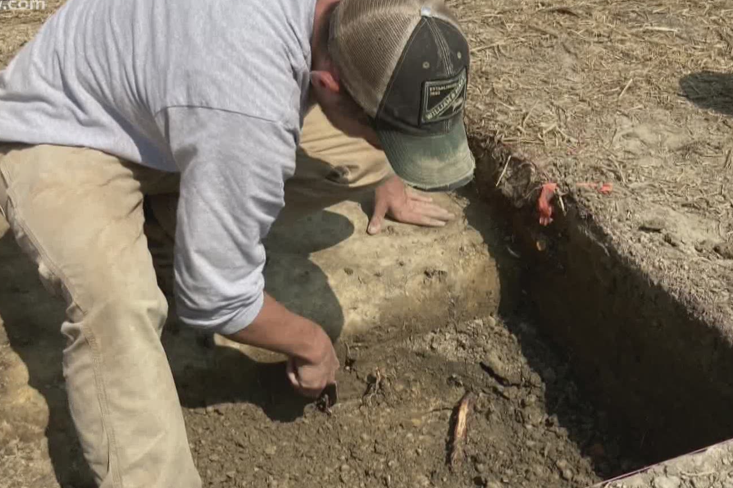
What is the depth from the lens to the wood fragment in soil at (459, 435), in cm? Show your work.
Edges: (465, 394), (451, 469)
Real size across the line of sight ≈ 25.7 cm
Size in pixels = √((465 - 451)² + (469 - 394)²) = 76 px
Focal length ≈ 870 px
Depth = focal length × real size / size in pixels = 870 × 25.7 / 76 = 294.2 cm
